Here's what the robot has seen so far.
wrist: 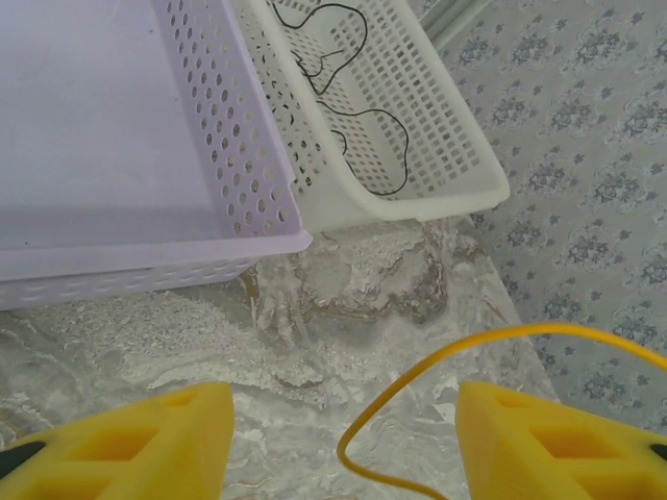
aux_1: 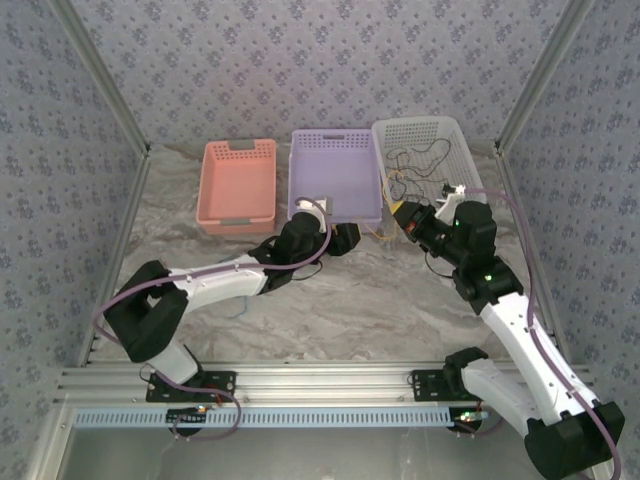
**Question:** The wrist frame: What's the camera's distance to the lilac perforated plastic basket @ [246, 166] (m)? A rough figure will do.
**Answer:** 0.27

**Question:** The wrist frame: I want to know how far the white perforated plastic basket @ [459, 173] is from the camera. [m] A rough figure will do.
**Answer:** 0.45

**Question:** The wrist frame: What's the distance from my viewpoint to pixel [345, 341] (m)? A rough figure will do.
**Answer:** 0.33

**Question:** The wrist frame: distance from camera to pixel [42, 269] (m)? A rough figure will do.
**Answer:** 0.14

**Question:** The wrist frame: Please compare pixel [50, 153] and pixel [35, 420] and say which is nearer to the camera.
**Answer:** pixel [35, 420]

